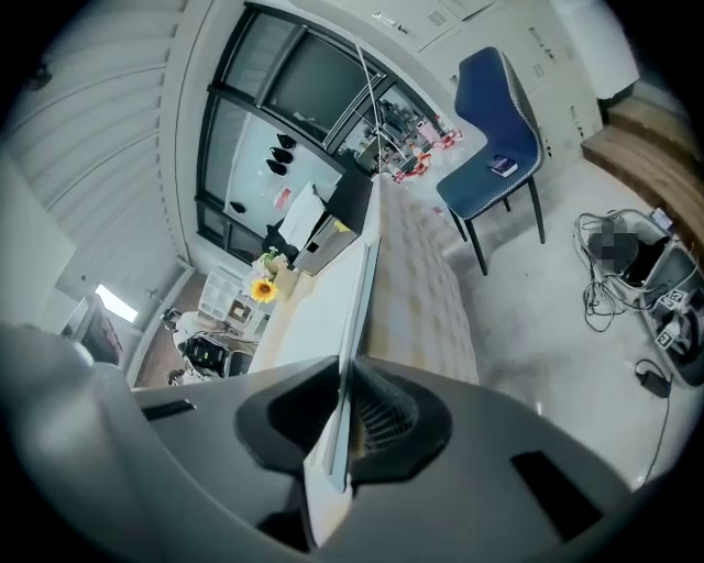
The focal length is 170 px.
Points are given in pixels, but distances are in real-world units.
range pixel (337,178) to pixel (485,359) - 77.4 in
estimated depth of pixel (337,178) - 65.9 in
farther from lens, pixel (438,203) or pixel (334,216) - pixel (438,203)
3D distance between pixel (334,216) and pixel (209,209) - 122.2 in
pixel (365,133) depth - 51.1 in
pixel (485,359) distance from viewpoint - 22.6 in
